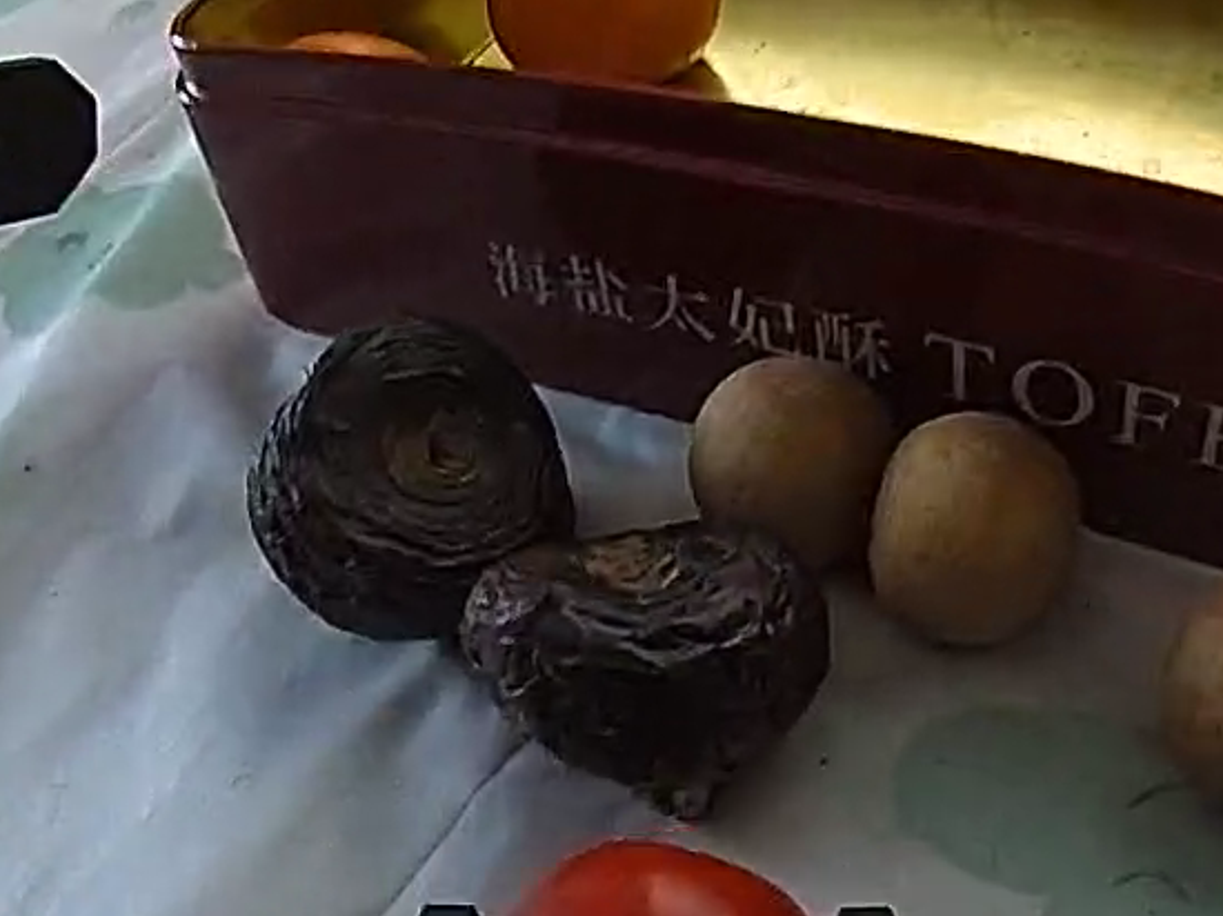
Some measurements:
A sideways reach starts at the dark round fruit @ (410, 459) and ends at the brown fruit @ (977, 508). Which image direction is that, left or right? right
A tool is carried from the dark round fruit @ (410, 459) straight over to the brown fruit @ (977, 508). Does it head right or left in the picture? right
